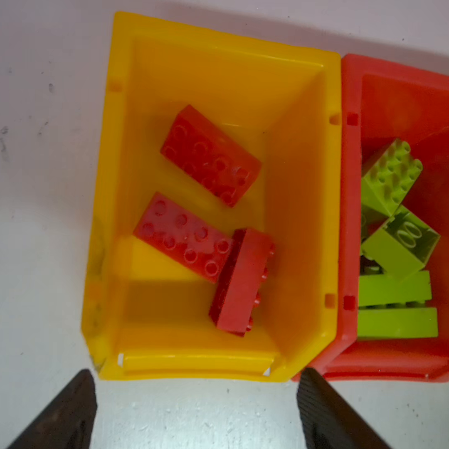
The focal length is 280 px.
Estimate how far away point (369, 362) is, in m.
0.178
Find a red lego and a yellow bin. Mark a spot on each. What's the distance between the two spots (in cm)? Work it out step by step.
Red lego: at (199, 147), depth ≈ 18.7 cm
Yellow bin: at (262, 87), depth ≈ 16.6 cm
Offset across the image ≈ 4.7 cm
Depth offset = 18.7 − 16.6 = 2.1 cm
Straight-line distance = √(offset across the image² + depth offset²) = √(4.7² + 2.1²) = 5.1 cm
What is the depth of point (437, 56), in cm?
25.6
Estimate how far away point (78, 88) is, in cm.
20.6
